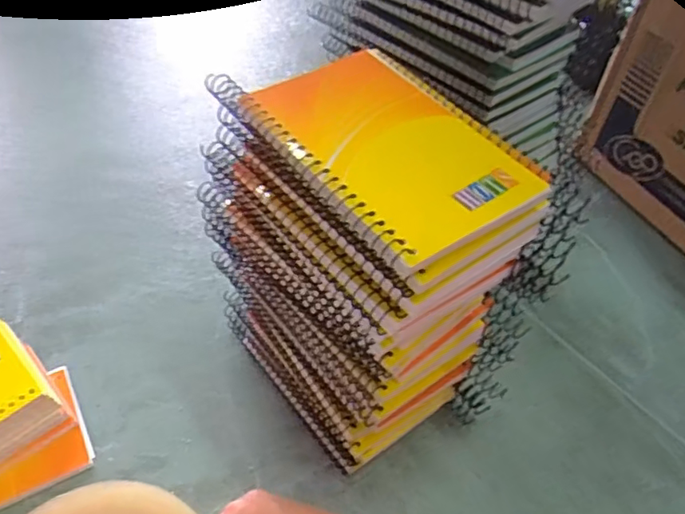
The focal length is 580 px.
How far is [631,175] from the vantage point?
556 millimetres

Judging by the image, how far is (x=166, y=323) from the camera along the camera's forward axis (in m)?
0.46

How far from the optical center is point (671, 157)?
20.29 inches

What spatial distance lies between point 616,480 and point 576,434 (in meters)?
0.04

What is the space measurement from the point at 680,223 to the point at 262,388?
0.39 meters

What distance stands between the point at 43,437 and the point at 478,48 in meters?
0.37

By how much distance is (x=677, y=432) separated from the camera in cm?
41.2

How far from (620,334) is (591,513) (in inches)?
5.97

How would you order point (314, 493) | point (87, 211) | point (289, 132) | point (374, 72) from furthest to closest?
point (87, 211)
point (314, 493)
point (374, 72)
point (289, 132)

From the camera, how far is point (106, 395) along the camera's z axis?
1.373ft

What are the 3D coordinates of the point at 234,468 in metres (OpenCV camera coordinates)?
(-0.071, 0.139, 0.385)

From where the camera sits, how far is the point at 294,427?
40.2cm

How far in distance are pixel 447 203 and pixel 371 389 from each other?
0.12 metres

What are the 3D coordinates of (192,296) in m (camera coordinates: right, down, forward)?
(-0.122, 0.032, 0.476)

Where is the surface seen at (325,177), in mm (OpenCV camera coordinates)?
(-7, -34, 252)

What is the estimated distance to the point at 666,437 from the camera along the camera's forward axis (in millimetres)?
408

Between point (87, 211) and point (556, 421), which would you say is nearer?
point (556, 421)

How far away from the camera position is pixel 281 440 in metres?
0.40

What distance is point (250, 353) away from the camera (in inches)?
17.25

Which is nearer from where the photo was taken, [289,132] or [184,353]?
[289,132]

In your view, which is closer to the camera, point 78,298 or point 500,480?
point 500,480

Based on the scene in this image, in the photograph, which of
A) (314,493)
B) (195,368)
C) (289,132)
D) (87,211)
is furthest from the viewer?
(87,211)

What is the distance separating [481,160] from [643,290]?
29.8cm
